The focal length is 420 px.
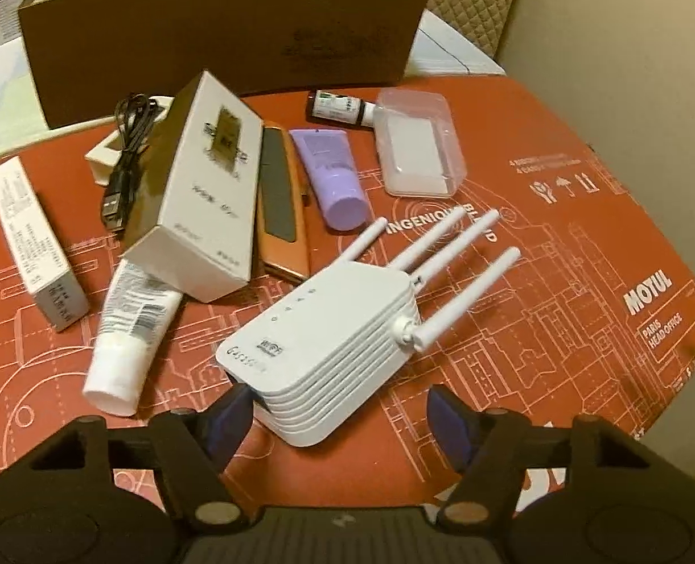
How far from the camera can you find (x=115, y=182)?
0.229 meters

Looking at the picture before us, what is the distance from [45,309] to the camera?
180 mm

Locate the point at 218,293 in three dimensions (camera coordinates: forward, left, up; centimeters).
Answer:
(21.8, 6.8, -0.6)

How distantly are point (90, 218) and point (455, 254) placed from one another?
0.233 meters

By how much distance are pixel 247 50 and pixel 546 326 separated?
312mm

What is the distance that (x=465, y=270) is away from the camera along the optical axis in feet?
0.907

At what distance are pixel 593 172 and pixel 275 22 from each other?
13.65 inches

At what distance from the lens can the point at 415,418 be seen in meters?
0.213

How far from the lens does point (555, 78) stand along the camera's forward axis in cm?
85.8

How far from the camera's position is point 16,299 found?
0.202 metres

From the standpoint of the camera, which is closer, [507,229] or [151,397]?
[151,397]

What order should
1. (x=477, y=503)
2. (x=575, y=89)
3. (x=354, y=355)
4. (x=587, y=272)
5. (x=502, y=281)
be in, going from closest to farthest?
(x=477, y=503) < (x=354, y=355) < (x=502, y=281) < (x=587, y=272) < (x=575, y=89)

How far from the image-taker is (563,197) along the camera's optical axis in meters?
0.349

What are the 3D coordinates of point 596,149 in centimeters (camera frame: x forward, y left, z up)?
(83.8, -58.4, 31.4)

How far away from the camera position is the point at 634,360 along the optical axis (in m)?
0.260

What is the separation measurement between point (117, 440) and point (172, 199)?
0.127m

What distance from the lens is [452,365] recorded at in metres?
0.235

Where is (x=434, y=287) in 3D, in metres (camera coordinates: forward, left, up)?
(0.263, -0.055, -0.004)

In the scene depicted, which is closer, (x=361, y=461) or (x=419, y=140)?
(x=361, y=461)

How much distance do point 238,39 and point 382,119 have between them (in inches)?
5.37

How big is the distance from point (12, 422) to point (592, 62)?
43.51 inches

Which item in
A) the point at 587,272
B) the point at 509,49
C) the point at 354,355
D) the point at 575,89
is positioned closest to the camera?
the point at 354,355

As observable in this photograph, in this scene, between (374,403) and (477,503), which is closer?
(477,503)
